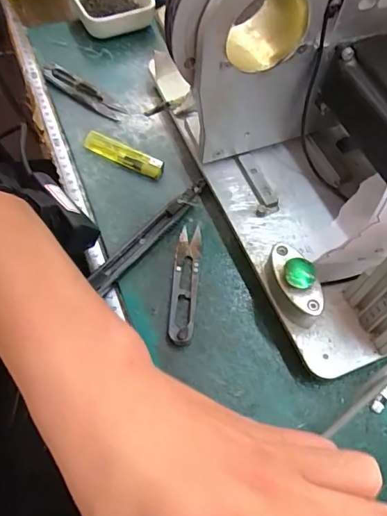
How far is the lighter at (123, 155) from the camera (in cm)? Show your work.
Opposite edges: (85, 137), (162, 173)
Real size: about 7.9 cm
Size in the image = sqrt((162 - 85)^2 + (173 - 137)^2) = 85 px
Focal length: about 450 px
Depth = focal length * real size / size in the image = 450 * 7.9 / 85 = 41.8 cm
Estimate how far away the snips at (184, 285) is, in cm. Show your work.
Opposite edges: (186, 226), (174, 345)
Real size: about 9.5 cm
Size in the image = sqrt((186 - 174)^2 + (345 - 226)^2) = 120 px
Depth = focal length * real size / size in the image = 450 * 9.5 / 120 = 35.6 cm
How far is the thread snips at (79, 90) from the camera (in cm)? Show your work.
Opposite edges: (43, 67), (120, 118)
Real size: about 9.4 cm
Size in the image = sqrt((120 - 43)^2 + (118 - 67)^2) = 92 px
Depth = focal length * real size / size in the image = 450 * 9.4 / 92 = 46.0 cm
